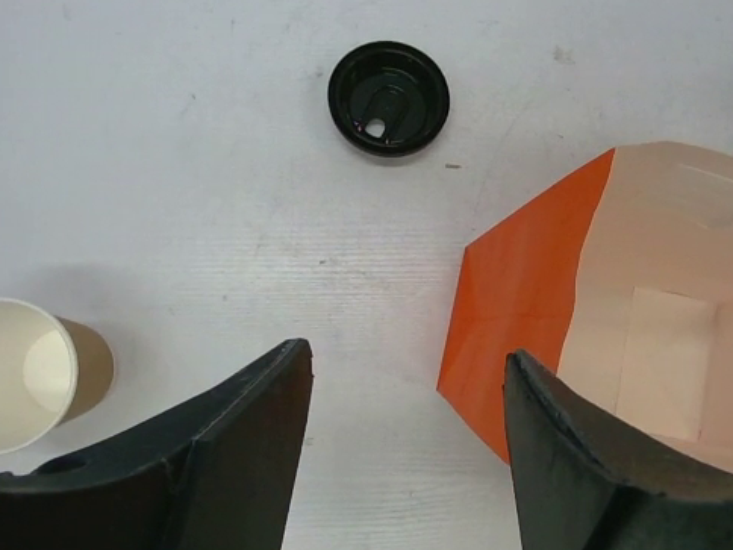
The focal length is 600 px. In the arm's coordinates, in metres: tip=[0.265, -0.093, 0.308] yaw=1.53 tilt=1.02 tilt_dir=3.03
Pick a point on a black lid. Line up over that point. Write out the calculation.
Black lid: at (389, 84)
Going straight down, the gripper lands at: (378, 363)
Gap right in the image ≈ 0.004 m
Gap up in the image ≈ 0.211 m
Image right, in the arm's axes = (cos(yaw), sin(yaw)) = (cos(1.53), sin(1.53)) = (0.041, 0.999)
Image up, in the arm's axes = (-sin(yaw), cos(yaw)) = (-0.999, 0.041)
Move = gap right × image right + gap up × image up = 0.004 × (0.041, 0.999) + 0.211 × (-0.999, 0.041) = (-0.211, 0.013) m
Target = tip + move = (0.265, -0.093) + (-0.211, 0.013) = (0.054, -0.080) m
Length of the move = √((-0.211)² + 0.013²) = 0.211 m
Lined up before the move (within 0.02 m)? 0.211 ≥ 0.02, so no
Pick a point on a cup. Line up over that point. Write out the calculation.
Cup: at (26, 368)
Going straight down, the gripper lands at: (378, 363)
Gap right in the image ≈ -0.246 m
Gap up in the image ≈ -0.006 m
Image right, in the arm's axes = (cos(yaw), sin(yaw)) = (cos(1.53), sin(1.53)) = (0.041, 0.999)
Image up, in the arm's axes = (-sin(yaw), cos(yaw)) = (-0.999, 0.041)
Move = gap right × image right + gap up × image up = -0.246 × (0.041, 0.999) + (-0.006) × (-0.999, 0.041) = (-0.004, -0.246) m
Target = tip + move = (0.265, -0.093) + (-0.004, -0.246) = (0.261, -0.339) m
Length of the move = √((-0.004)² + (-0.246)²) = 0.246 m
Lined up before the move (within 0.02 m)? 0.246 ≥ 0.02, so no
